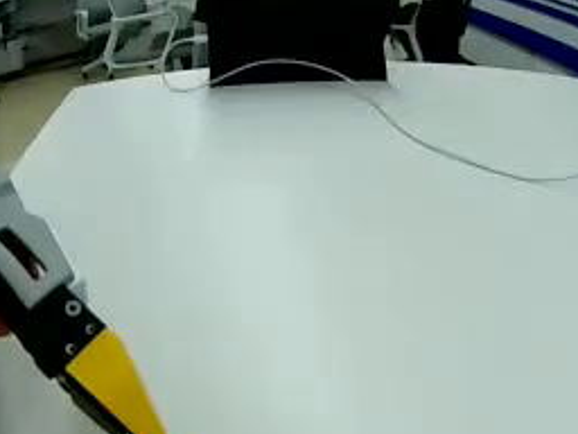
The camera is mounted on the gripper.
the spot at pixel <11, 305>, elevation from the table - 82 millimetres
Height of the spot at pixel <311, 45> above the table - 49 millimetres
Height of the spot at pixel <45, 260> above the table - 86 millimetres
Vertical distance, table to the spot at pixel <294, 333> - 0 millimetres
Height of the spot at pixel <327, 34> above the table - 63 millimetres
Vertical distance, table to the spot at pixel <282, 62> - 28 millimetres
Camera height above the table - 172 millimetres
